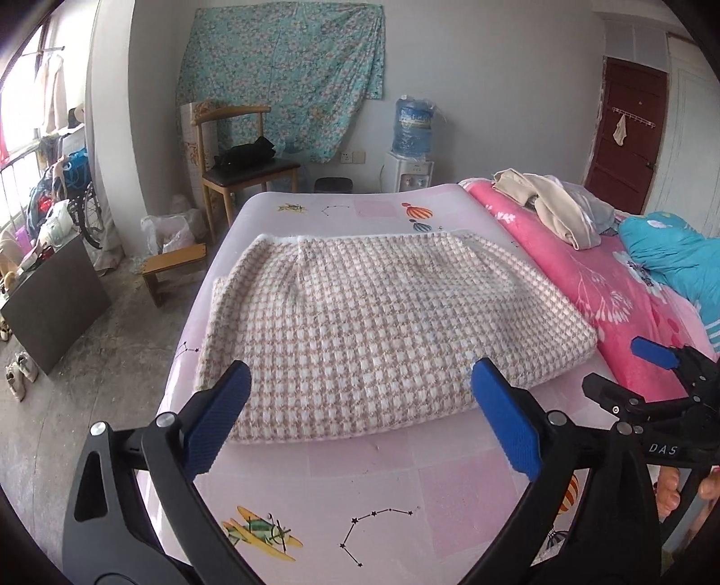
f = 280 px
point <482, 426> camera depth: 0.244 m.
point <139, 245> distance to camera: 1.194 m.
nearer item, point <299, 419> vs point <359, 168>: Point <299, 419>.
distance camera to point <396, 161>: 1.649 m.
measured distance point <139, 245> to point <295, 240>: 1.427 m.
depth of point <295, 240>: 0.401 m.
